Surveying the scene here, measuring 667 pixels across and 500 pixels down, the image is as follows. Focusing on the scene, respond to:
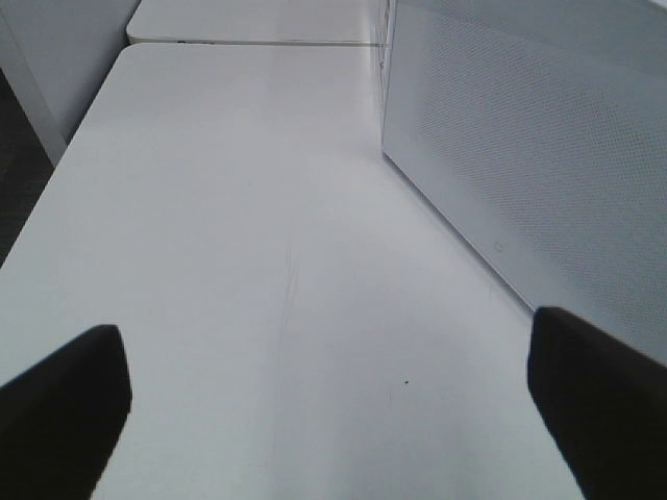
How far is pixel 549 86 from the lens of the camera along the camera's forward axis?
1.000 feet

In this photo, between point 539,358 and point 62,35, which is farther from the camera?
point 62,35

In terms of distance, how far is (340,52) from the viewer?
66.1 cm

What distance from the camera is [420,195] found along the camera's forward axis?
0.49 m

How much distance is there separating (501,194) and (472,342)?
0.11 meters

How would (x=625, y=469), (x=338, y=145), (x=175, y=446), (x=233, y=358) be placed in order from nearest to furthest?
(x=625, y=469), (x=175, y=446), (x=233, y=358), (x=338, y=145)

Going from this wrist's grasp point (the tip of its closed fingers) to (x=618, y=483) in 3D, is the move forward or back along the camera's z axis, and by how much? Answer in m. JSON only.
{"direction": "back", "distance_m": 0.030}

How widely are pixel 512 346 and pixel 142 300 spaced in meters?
0.29

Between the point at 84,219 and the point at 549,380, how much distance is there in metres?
0.45

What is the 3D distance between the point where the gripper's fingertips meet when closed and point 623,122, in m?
0.23

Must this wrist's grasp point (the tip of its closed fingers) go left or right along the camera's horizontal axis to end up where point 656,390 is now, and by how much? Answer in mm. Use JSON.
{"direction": "right", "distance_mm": 52}

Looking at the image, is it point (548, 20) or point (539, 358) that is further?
point (548, 20)

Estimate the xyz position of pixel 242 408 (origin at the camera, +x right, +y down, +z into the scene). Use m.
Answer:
(-0.061, 0.124, 0.353)

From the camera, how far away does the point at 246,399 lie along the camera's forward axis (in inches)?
14.09

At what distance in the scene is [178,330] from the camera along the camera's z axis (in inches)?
15.50

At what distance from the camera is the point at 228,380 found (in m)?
0.37

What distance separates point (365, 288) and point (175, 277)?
157mm

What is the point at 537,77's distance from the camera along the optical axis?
310mm

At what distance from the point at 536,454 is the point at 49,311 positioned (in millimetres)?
368

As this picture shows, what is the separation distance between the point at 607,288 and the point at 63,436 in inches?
12.39

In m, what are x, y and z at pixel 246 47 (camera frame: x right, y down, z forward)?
(-0.110, -0.234, 0.672)

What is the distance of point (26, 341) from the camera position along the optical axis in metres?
0.39

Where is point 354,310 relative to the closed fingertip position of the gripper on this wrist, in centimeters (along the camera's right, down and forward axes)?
(1.9, 3.4, 28.5)

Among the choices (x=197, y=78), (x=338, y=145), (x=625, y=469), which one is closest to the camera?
(x=625, y=469)

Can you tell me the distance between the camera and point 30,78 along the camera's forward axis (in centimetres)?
50.7

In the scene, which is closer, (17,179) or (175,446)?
(175,446)

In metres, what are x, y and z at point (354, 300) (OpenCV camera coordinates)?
(0.019, 0.059, 0.412)
